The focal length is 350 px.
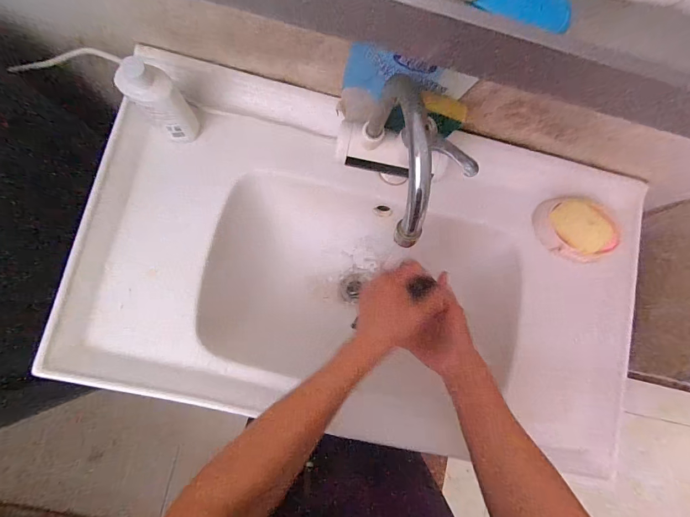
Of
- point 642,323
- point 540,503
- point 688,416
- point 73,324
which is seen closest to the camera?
point 540,503

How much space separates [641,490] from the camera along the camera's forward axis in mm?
1344

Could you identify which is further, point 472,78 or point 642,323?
point 642,323

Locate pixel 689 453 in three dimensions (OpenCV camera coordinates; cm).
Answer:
(125.6, 71.3, 126.0)

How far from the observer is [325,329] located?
635mm

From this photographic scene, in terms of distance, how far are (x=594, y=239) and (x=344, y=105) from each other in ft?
1.344

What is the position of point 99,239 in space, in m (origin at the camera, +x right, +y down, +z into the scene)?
(-0.334, -0.025, 0.470)

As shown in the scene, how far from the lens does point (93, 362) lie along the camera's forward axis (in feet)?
1.520

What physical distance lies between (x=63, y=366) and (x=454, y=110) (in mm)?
593

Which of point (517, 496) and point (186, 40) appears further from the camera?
point (186, 40)

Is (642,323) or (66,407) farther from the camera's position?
(642,323)

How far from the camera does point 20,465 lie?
425mm

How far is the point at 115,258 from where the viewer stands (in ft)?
1.582

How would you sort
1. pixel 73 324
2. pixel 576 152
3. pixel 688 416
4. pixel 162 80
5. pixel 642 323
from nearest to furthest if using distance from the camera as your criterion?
pixel 162 80 < pixel 73 324 < pixel 576 152 < pixel 642 323 < pixel 688 416

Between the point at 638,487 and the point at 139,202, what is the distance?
1.944 m

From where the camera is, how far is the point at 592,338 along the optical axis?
1.737ft

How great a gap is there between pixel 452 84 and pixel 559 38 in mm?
213

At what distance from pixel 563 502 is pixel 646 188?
479mm

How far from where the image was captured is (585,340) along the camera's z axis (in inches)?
20.92

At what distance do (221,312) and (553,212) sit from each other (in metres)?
0.521

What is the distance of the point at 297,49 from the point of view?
1.421ft

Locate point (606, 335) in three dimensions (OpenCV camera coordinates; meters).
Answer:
(0.398, 0.117, 0.525)

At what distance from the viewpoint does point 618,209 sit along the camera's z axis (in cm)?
55.0
